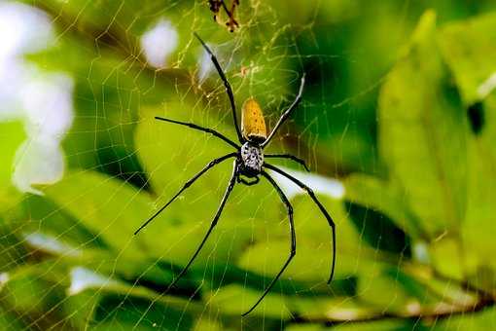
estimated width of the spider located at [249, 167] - 0.084 m.
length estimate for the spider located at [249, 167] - 0.122 m.
